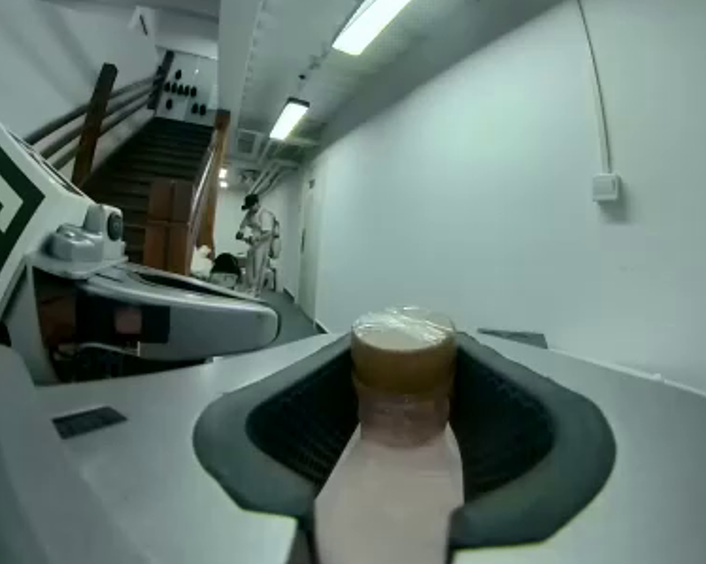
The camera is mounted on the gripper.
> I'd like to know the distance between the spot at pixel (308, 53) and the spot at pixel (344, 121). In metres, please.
About 1.019 metres.
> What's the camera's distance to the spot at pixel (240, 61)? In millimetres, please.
About 1858 millimetres.
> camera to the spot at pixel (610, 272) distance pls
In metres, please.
About 0.736 metres.
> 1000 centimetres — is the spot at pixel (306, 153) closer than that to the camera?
Yes.
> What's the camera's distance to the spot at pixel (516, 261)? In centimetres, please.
About 109.9 centimetres.
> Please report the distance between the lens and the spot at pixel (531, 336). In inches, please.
About 35.5 inches.
